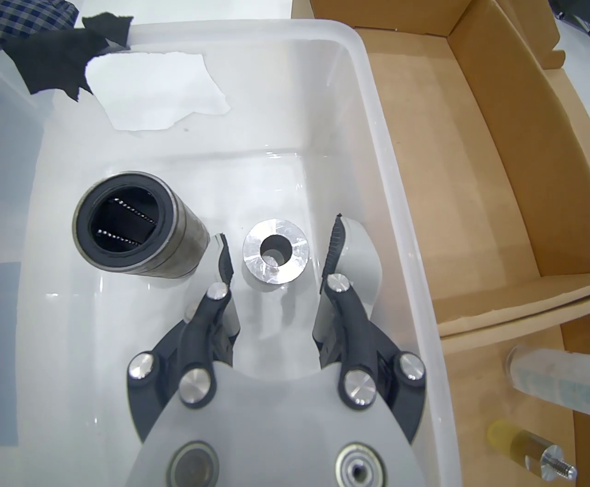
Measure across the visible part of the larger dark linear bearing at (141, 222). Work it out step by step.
Real size ≈ 5.1 cm
Opposite edges: (136, 273), (147, 173)
Size in pixels = √((147 − 136)² + (273 − 173)²) = 101 px
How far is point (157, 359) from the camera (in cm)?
6.8
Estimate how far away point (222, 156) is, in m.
0.191
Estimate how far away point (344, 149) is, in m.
0.125
